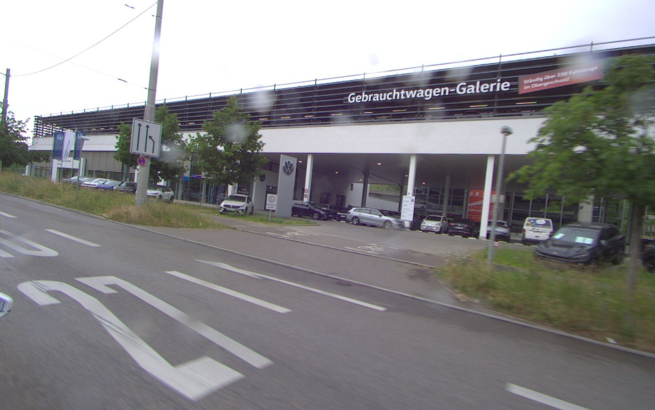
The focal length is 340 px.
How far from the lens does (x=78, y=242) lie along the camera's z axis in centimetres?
867

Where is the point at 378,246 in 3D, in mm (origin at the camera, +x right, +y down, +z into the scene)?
(2159, 1342, 14587)

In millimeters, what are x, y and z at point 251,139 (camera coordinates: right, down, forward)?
(-6028, -5635, 26324)

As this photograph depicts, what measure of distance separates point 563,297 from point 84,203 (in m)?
19.8

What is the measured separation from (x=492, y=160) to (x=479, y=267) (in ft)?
61.0

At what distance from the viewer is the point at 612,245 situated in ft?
41.5

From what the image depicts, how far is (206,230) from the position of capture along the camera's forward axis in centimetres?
1436

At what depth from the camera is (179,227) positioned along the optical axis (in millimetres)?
14739

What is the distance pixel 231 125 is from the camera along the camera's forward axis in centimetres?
2690

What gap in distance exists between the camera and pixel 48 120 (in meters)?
65.7

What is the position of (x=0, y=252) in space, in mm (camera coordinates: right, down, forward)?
(-6167, 688, 6326)

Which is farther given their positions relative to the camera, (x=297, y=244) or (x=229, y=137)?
(x=229, y=137)

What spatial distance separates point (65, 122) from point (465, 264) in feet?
256

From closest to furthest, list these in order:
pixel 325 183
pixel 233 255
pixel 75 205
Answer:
pixel 233 255 → pixel 75 205 → pixel 325 183

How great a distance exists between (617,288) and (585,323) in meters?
1.23

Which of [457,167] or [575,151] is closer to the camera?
[575,151]

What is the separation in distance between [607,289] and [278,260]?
7797 mm

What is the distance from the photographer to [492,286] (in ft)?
25.1

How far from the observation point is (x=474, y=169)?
32.4m

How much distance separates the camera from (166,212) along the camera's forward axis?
1528 cm

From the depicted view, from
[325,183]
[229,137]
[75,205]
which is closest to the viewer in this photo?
[75,205]

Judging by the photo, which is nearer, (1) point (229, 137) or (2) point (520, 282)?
(2) point (520, 282)

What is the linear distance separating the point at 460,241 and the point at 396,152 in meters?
9.55
